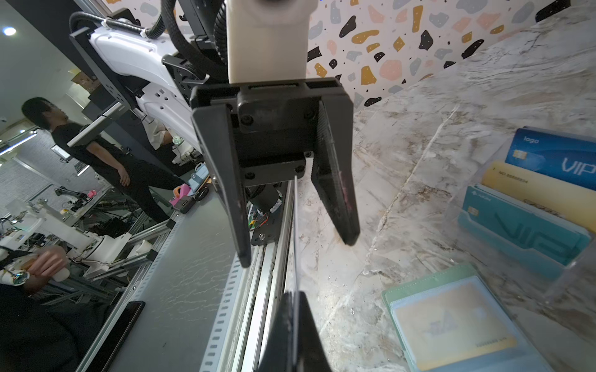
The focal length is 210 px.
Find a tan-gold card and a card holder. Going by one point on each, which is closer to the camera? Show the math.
Tan-gold card: at (452, 325), depth ≈ 20.8 cm
Card holder: at (425, 279), depth ≈ 24.8 cm
Depths: 20.8 < 24.8
Closer to the camera: tan-gold card
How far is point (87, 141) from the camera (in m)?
0.733
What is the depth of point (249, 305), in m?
0.365
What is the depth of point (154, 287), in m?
0.562
